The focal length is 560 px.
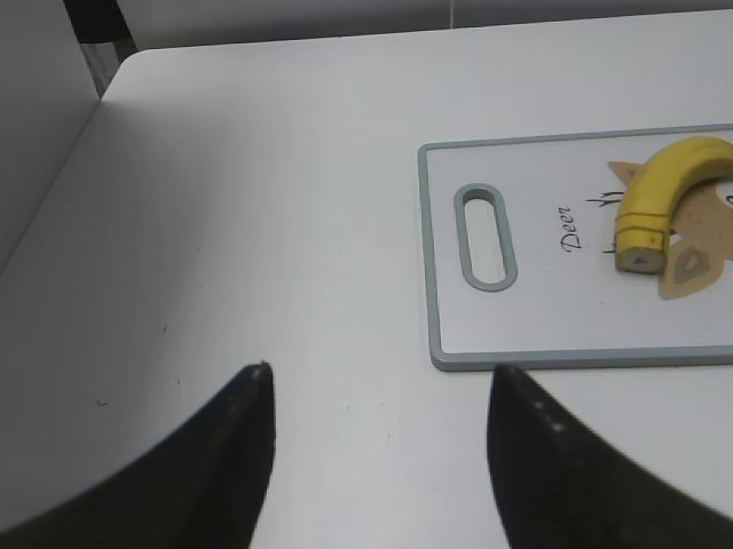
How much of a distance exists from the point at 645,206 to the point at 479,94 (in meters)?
0.224

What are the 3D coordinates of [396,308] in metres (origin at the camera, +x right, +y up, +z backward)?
(0.019, -0.038, -0.411)

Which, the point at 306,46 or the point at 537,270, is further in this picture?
the point at 306,46

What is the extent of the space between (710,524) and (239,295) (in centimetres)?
39.1

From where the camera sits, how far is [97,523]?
6.5cm

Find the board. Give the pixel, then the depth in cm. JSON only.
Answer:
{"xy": [527, 332], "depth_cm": 38.3}

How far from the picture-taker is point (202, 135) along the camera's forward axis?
0.565 metres

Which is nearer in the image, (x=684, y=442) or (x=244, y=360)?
(x=684, y=442)

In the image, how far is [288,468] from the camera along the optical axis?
1.124 ft

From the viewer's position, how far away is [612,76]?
1.856ft

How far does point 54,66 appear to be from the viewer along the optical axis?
53.8 cm

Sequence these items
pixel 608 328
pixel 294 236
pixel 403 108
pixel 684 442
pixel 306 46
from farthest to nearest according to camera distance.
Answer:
pixel 306 46 > pixel 403 108 > pixel 294 236 > pixel 608 328 > pixel 684 442

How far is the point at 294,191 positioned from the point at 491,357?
9.14 inches

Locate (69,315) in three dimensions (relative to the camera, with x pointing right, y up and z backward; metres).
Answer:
(-0.230, -0.045, -0.433)

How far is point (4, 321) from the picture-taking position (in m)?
0.433

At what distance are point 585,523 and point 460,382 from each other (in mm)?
305

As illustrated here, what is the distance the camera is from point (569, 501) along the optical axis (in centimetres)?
7.6

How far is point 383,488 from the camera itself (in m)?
0.330
